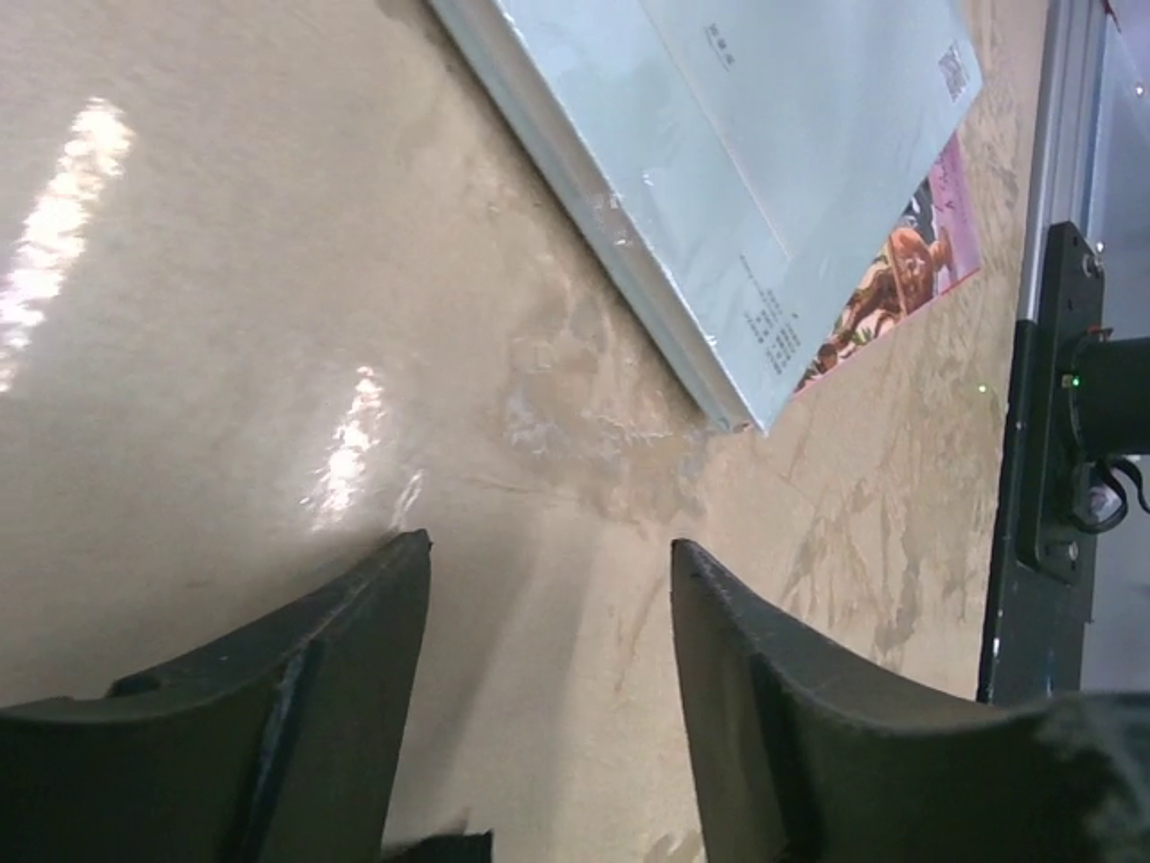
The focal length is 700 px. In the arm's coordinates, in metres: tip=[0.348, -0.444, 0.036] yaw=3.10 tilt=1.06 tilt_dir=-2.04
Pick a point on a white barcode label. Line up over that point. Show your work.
White barcode label: pixel (953, 63)
Spot straight below the gripper: (495, 546)
Offset right in the picture ≈ 0.190 m
Offset up in the picture ≈ 0.181 m
Picture right, in the arm's axes = (cos(yaw), sin(yaw)) = (cos(3.10), sin(3.10)) = (-0.999, 0.042)
Picture up, in the arm's axes = (-sin(yaw), cos(yaw)) = (-0.042, -0.999)
Move = offset right × picture right + offset up × picture up = 0.190 × (-0.999, 0.042) + 0.181 × (-0.042, -0.999) = (-0.197, -0.173) m
New position = tip + move = (0.348, -0.444) + (-0.197, -0.173) = (0.151, -0.617) m
Distance to move = √((-0.197)² + (-0.173)²) = 0.262 m
Lined up already (within 0.02 m)? 0.262 ≥ 0.02, so no
